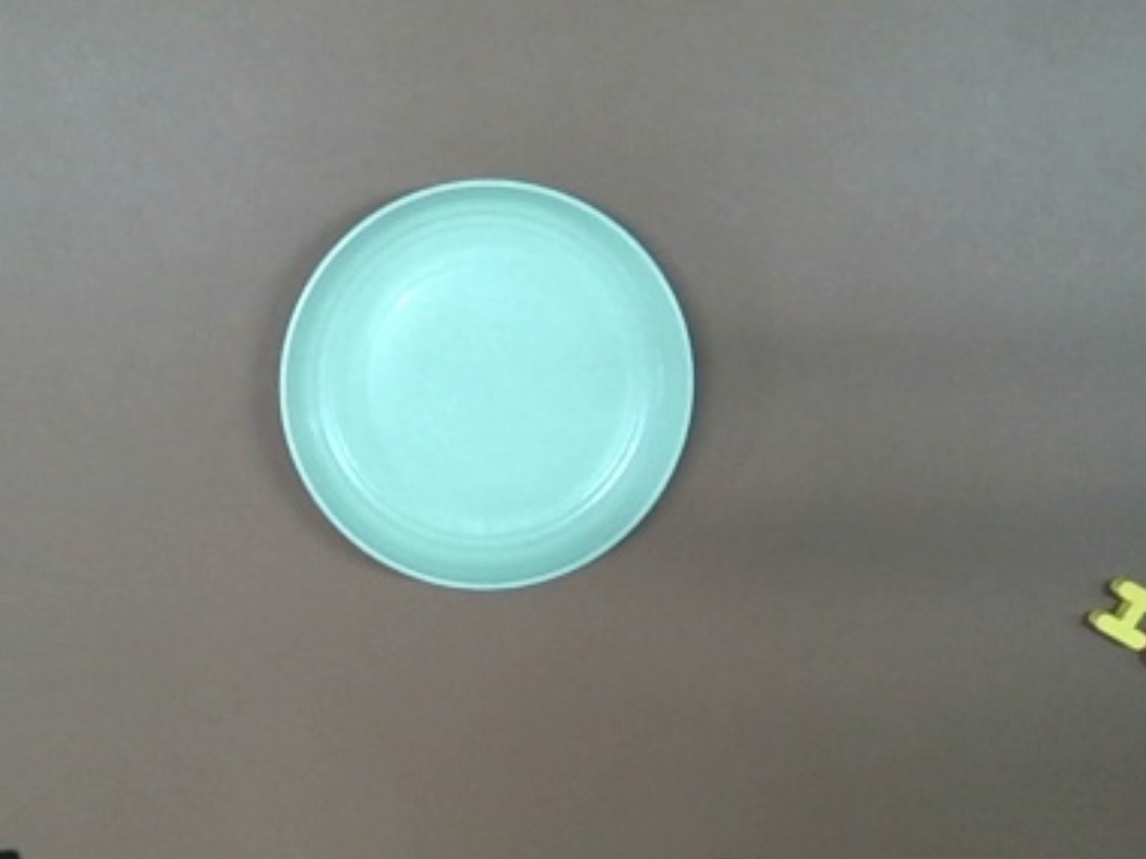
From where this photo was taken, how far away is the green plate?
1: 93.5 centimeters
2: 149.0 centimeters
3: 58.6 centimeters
3
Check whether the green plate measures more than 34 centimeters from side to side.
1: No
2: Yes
1
